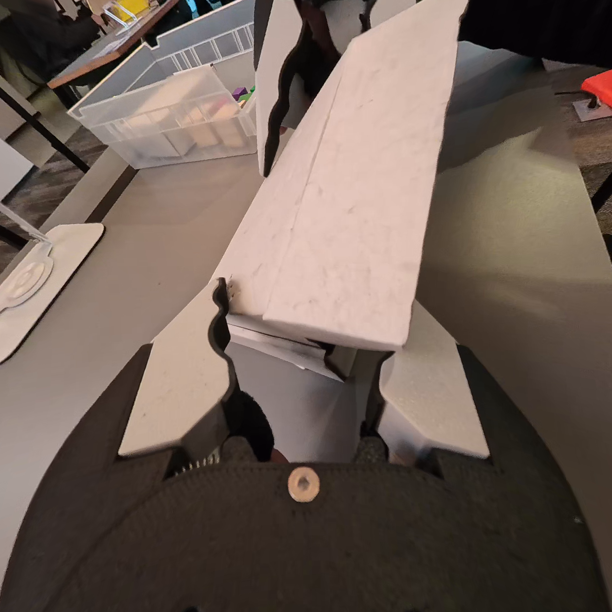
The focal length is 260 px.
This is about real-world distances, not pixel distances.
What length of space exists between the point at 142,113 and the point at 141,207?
0.12 m

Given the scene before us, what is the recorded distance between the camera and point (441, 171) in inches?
9.17

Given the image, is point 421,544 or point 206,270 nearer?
point 421,544

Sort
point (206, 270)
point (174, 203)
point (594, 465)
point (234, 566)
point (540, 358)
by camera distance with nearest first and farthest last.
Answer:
1. point (234, 566)
2. point (594, 465)
3. point (540, 358)
4. point (206, 270)
5. point (174, 203)

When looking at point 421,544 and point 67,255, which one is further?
point 67,255

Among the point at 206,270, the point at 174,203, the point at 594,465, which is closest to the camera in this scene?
the point at 594,465

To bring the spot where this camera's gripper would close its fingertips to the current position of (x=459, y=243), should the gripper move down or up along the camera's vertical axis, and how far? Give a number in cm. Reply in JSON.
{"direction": "up", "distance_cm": 3.2}

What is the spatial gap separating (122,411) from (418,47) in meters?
0.15

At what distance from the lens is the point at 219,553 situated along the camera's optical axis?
0.04 meters

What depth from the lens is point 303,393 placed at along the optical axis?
0.18 metres

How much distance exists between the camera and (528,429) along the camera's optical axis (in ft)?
0.20

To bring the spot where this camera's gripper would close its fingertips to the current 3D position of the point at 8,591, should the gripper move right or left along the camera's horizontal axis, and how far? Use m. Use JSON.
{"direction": "left", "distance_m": 0.047}

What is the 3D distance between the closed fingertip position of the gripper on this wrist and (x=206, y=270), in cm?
16.1

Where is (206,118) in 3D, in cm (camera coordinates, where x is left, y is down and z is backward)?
(12.4, -23.5, -32.1)

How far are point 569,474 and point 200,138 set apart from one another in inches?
18.64

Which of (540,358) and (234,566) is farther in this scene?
(540,358)

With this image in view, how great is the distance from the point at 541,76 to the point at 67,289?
591 millimetres

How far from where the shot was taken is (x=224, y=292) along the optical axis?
123mm

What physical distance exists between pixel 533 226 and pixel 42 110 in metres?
7.15

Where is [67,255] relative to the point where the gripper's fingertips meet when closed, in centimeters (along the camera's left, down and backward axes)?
(35.5, -6.0, -23.0)

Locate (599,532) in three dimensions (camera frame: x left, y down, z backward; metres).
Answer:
(-0.125, 0.097, -0.109)

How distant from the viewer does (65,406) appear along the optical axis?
0.24 metres

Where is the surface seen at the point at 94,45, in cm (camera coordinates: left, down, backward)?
(170.4, -210.0, -206.9)

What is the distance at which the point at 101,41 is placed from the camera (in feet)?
6.50

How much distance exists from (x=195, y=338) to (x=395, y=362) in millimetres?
68

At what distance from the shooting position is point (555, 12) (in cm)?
20.4

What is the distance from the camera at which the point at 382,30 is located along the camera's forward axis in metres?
0.11
